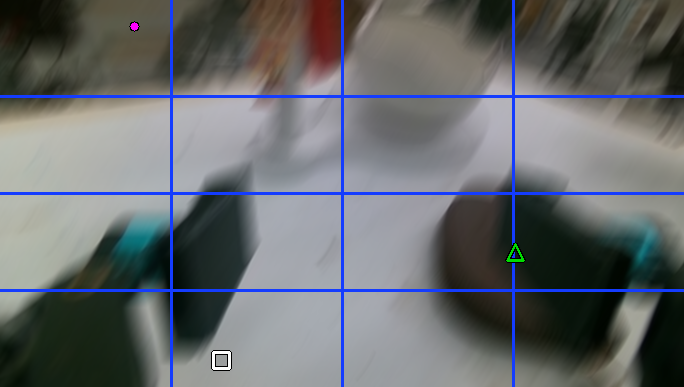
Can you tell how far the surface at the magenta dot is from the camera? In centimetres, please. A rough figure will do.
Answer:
The surface at the magenta dot has a depth from the camera of 149 centimetres.
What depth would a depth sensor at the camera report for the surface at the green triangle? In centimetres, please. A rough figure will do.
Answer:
Along the camera's viewing axis, the surface at the green triangle is 10 centimetres out.
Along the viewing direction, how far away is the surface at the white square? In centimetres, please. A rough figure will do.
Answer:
The estimated depth of the surface at the white square from the camera is 15 centimetres.
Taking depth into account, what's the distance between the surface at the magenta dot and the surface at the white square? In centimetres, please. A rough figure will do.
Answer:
Between the surface at the magenta dot and the surface at the white square, the distance is 177 centimetres.
